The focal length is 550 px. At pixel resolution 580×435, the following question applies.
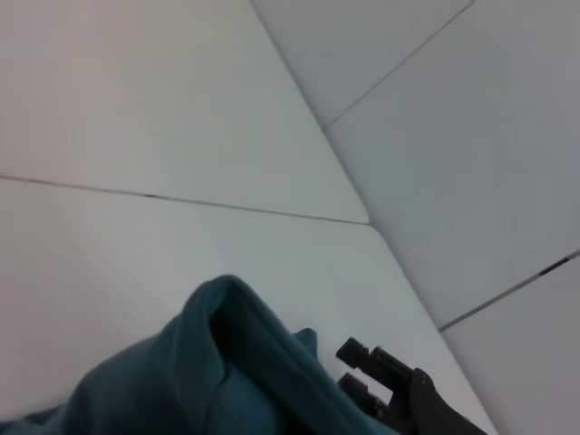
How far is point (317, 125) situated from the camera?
980 mm

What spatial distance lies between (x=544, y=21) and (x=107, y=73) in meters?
0.603

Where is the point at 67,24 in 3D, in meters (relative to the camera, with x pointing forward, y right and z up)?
(0.575, -0.223, 0.204)

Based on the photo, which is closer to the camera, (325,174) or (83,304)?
(83,304)

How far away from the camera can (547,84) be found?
779 millimetres

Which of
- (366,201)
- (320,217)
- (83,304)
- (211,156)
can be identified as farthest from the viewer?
(366,201)

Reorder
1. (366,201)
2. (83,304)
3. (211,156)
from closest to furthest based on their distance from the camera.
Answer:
(83,304), (211,156), (366,201)

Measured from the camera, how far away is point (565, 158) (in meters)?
0.761

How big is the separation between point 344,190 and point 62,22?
0.482 metres

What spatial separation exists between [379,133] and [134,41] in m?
0.432

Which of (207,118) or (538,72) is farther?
(538,72)

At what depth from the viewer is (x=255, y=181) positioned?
678 mm

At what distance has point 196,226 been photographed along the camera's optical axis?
1.749ft

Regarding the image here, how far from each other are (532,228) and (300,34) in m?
0.537

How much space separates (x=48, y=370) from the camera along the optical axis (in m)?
0.336

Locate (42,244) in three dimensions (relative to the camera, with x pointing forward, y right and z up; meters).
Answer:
(0.388, -0.168, -0.016)

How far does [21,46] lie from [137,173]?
15.0 cm

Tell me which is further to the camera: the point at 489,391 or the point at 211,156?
the point at 489,391

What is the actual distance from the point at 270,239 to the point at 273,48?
54.0 cm

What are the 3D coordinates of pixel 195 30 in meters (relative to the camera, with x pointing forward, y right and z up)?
(0.814, -0.130, 0.280)

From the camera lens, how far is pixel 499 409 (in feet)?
2.603

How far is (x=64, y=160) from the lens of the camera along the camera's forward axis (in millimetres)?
453

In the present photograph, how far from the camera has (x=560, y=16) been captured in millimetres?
775
